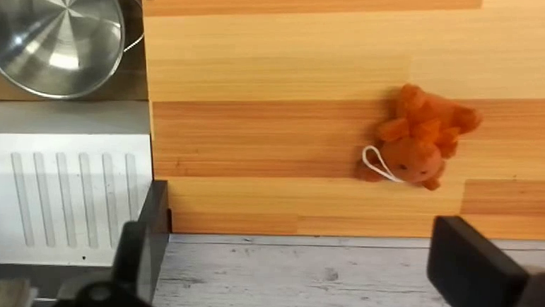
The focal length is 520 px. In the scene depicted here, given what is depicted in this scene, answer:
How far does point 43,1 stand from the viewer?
38.9 centimetres

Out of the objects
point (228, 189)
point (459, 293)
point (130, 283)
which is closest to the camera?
point (130, 283)

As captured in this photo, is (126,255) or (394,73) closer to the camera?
(126,255)

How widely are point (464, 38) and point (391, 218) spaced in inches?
5.36

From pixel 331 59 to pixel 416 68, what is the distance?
0.189 ft

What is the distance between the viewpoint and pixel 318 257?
0.371 m

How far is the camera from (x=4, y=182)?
1.269ft

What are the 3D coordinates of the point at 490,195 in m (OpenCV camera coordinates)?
(0.157, 0.031, 0.401)

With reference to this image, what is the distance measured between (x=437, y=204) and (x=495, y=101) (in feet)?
0.271

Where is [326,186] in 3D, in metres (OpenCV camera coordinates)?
(0.039, 0.025, 0.397)

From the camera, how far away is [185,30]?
354 mm

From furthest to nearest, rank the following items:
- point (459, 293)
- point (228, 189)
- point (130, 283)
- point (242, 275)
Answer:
1. point (228, 189)
2. point (242, 275)
3. point (459, 293)
4. point (130, 283)

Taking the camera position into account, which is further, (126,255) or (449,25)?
(449,25)

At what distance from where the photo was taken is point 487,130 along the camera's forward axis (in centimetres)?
38.6

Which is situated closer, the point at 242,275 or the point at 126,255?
the point at 126,255

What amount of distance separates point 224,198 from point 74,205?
120 millimetres

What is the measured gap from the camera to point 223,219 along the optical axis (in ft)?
1.330

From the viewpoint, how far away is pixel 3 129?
15.05 inches

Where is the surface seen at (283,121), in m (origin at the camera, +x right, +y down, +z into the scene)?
(0.007, -0.023, 0.379)

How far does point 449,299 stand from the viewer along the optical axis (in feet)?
0.512

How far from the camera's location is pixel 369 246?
38.7cm

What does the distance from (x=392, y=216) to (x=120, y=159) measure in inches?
8.32

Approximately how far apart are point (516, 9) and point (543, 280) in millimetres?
277
